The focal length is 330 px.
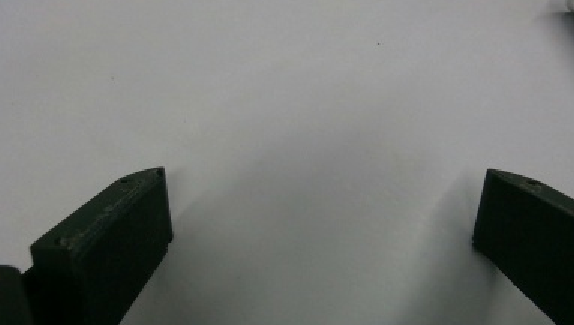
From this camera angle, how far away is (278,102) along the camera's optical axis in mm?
120

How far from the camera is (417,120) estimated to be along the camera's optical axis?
0.115 metres

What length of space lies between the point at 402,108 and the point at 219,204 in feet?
0.240

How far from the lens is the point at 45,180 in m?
0.108

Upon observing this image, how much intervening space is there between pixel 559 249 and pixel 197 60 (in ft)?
0.415

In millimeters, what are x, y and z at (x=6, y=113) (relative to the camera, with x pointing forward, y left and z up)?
(121, 104, 18)

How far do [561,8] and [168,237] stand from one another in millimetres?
185

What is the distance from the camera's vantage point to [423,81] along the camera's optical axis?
123mm

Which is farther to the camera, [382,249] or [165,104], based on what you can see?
[165,104]

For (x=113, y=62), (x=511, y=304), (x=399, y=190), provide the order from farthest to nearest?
(x=113, y=62)
(x=399, y=190)
(x=511, y=304)

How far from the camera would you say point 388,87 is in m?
0.122

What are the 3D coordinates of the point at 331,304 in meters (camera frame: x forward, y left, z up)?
(0.090, -0.012, -0.039)

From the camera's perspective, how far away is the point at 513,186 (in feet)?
0.233

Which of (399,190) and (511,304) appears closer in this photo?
(511,304)

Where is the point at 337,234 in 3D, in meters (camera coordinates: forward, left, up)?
(0.098, -0.015, -0.022)

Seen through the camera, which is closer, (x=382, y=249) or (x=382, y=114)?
(x=382, y=249)

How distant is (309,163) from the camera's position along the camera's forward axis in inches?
4.28

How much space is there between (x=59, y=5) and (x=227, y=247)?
0.138 meters

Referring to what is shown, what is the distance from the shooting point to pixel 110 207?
0.212ft

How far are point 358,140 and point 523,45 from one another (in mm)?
85

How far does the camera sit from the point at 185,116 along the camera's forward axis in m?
0.118

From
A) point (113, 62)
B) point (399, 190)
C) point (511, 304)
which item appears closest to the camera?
point (511, 304)

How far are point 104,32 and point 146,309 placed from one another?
0.115m
